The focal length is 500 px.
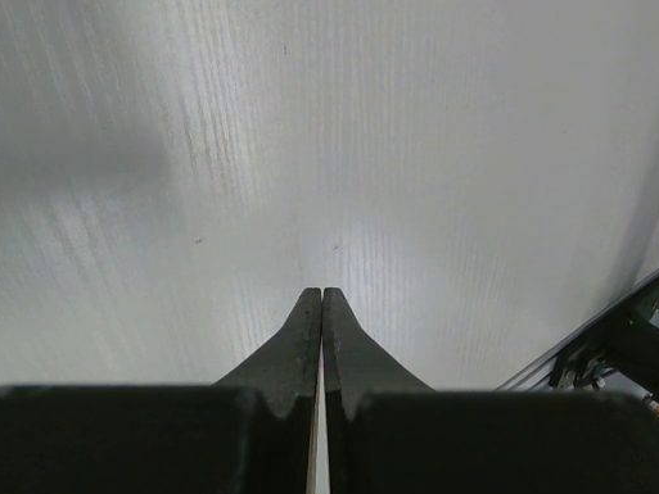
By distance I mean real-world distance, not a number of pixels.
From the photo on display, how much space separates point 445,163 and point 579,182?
15.3 cm

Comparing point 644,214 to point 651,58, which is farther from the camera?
point 644,214

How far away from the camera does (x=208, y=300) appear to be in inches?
7.91

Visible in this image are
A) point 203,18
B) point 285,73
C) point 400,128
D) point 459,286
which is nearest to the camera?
point 203,18

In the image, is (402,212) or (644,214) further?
(644,214)

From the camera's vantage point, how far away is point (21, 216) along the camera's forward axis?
14.4 centimetres

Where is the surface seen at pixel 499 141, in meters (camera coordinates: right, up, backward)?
(0.090, 0.056, -0.266)

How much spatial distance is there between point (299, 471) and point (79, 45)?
0.13m

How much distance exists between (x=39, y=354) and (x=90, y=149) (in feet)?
0.24

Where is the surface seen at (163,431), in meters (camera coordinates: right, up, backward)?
(-0.011, -0.012, -0.033)

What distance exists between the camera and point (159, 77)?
148 millimetres

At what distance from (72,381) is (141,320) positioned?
0.106 ft

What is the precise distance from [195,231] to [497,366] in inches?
12.61

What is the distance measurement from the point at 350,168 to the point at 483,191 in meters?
0.10

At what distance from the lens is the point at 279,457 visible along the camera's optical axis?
4.8 cm

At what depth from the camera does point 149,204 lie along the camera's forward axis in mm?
166

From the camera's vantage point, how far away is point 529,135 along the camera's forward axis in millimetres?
281

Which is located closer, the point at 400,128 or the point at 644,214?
the point at 400,128

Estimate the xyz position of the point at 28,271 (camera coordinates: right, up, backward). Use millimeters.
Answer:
(-92, -7, -153)

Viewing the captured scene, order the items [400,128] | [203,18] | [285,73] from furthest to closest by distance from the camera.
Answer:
[400,128]
[285,73]
[203,18]

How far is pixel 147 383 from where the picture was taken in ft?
0.66

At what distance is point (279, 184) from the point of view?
193 mm

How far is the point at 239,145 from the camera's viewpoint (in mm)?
175
